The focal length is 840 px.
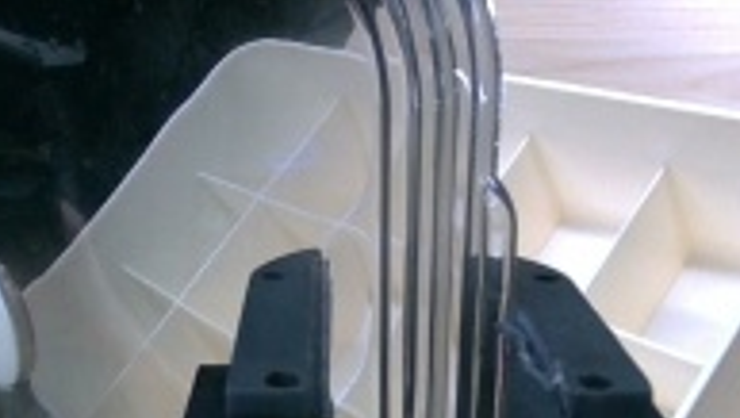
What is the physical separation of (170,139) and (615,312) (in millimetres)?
174

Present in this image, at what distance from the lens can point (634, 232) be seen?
284 mm

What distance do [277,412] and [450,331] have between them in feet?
0.08

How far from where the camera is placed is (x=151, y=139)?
0.18m

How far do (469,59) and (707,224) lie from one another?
236 millimetres

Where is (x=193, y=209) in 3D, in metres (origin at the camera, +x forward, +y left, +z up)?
(0.183, 0.039, 0.000)

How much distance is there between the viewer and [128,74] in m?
0.18

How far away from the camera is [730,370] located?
0.21 metres

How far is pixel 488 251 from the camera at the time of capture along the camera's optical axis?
0.09m

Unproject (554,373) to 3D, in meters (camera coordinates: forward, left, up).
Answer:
(0.081, -0.018, -0.016)

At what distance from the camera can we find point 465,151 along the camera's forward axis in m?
0.09

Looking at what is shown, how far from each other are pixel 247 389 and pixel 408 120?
0.03 metres

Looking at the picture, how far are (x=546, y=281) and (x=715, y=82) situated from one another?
0.29m

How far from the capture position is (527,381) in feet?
0.28

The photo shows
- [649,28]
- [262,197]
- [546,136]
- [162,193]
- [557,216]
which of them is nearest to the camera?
[262,197]

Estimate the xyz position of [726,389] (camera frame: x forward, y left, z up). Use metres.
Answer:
(0.216, -0.092, -0.047)

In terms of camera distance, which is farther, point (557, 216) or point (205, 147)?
point (557, 216)

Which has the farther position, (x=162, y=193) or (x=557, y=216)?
(x=557, y=216)

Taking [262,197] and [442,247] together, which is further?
[262,197]

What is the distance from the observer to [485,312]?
0.09 metres

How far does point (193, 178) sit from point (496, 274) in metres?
0.10

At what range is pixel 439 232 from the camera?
0.09 metres

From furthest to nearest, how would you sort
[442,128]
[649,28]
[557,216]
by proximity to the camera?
[649,28] → [557,216] → [442,128]
